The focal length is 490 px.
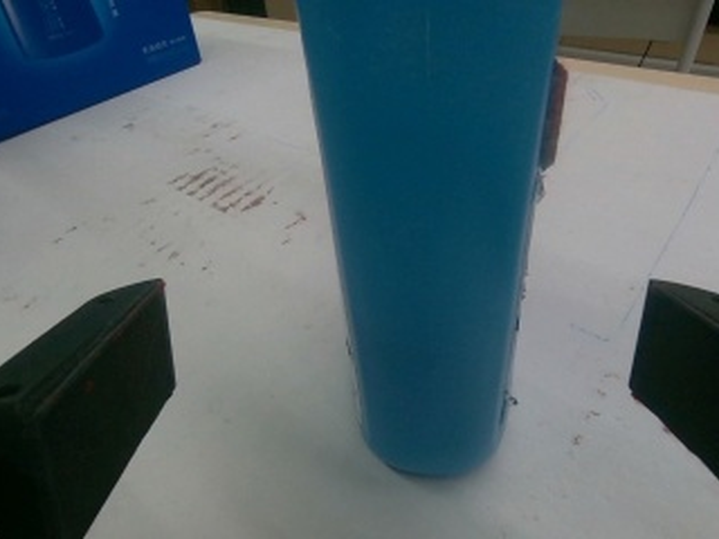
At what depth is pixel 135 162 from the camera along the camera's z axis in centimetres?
35.3

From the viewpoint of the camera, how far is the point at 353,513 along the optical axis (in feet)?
0.51

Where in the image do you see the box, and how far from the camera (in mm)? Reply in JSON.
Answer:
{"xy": [48, 57], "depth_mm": 396}

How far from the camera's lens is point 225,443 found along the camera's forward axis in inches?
7.04

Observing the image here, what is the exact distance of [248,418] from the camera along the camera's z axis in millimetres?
186

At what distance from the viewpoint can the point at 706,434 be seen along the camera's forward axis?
3.13 inches

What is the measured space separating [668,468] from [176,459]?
0.548ft

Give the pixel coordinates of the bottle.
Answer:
(430, 225)

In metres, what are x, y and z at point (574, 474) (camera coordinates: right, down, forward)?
(0.070, 0.067, 0.159)

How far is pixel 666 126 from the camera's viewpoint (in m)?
0.32

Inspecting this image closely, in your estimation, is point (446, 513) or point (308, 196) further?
point (308, 196)

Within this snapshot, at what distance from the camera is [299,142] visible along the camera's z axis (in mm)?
355

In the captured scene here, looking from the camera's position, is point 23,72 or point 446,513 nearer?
point 446,513

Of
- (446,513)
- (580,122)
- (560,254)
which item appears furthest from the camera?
(580,122)

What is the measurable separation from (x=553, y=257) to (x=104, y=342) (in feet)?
0.70

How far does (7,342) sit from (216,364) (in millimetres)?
108

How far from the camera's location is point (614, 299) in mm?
214

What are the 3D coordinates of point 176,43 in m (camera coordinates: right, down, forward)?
(-0.179, -0.221, 0.473)

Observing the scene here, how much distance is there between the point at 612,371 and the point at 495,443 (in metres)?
0.06
